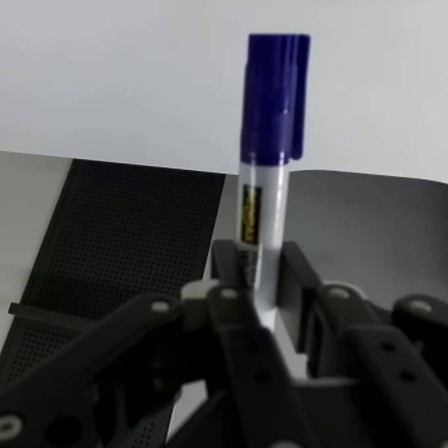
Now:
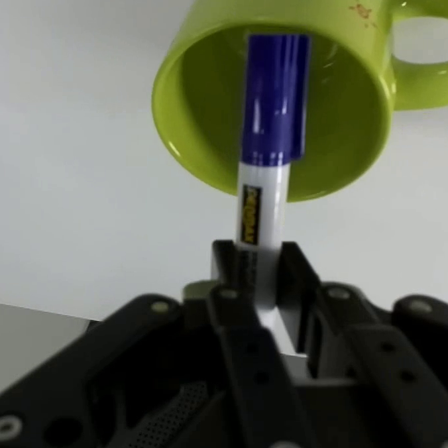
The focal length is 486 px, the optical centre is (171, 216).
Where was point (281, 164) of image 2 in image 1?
moved
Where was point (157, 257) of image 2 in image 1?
[115, 81]
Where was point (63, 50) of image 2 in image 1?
out of view
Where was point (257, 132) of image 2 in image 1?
moved
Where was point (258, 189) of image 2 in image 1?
moved
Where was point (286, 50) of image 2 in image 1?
moved
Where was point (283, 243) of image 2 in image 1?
on the gripper
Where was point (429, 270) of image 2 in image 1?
[354, 73]
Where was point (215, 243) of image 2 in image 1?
moved
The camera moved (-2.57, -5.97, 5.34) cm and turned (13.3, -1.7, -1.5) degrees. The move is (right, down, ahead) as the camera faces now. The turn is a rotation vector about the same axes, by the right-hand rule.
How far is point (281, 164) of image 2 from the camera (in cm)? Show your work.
Same point in image 1: it moved, so can't triangulate
Depth by eye ≈ 14.7 cm
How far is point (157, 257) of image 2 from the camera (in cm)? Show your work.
Same point in image 1: (115, 81)
Lens distortion: small
Corrected for the turn = (115, 81) rotated by (-13.3, 1.7, 1.5) degrees = (133, 196)
Disparity in y = 196 - 257 = -61 px
Pixels from centre = 196 - 216 = -20 px
Depth = (focal length × move down - pixels from centre × move ahead) / disparity = (486 × (-5.97) - (-20) × 5.34) / (-61) = (-2901.42 - (-106.8)) / (-61) = -2794.62 / (-61) = 45.8 cm
